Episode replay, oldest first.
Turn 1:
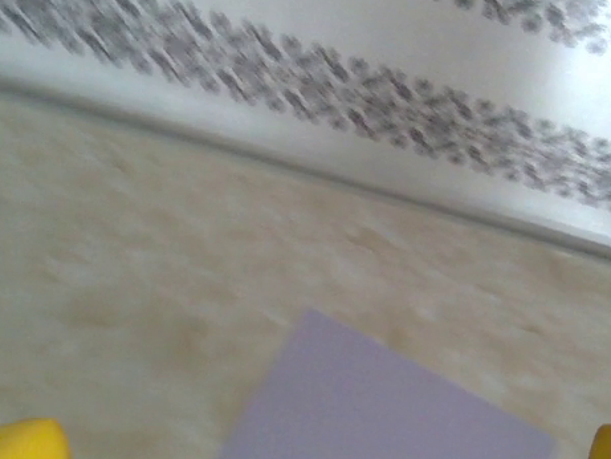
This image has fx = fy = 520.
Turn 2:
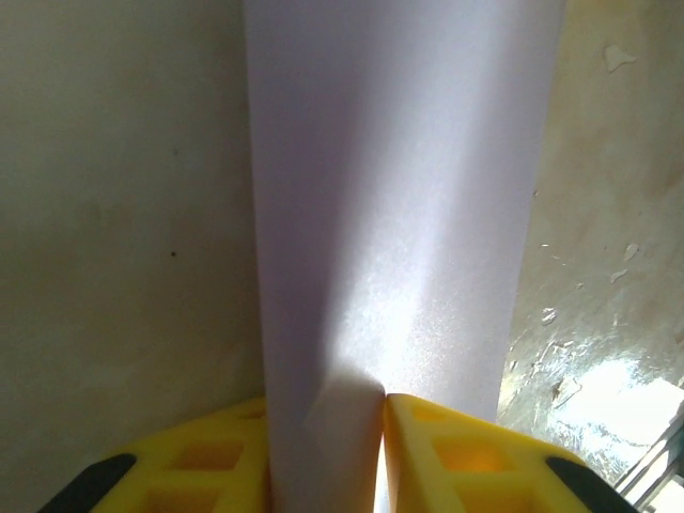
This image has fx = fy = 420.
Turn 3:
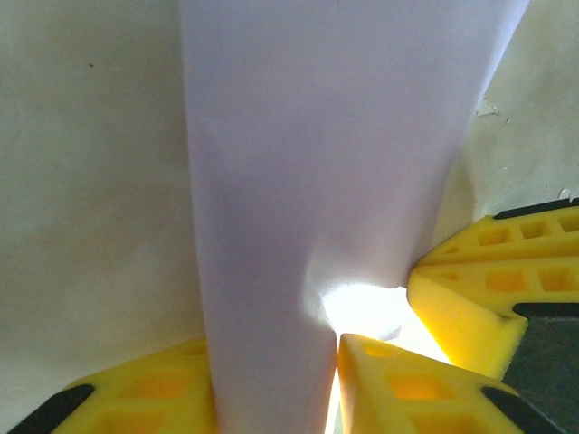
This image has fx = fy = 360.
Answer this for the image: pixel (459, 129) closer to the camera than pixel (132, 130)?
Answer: No
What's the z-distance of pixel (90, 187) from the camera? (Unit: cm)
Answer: Estimated at 6.7 cm.
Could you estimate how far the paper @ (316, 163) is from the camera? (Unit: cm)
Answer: The depth is 8.5 cm.
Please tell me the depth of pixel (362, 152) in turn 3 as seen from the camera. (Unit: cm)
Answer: About 9.1 cm from the camera.
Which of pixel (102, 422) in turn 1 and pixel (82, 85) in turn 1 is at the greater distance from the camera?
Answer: Pixel (82, 85) in turn 1 is farther.
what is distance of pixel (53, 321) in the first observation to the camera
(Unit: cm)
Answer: 31.7 cm or so.
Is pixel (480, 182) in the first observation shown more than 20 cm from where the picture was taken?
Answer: Yes
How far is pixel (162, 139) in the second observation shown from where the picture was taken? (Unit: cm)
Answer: That's 6.5 cm.
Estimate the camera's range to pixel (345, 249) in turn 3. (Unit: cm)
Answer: Close to 10.0 cm.
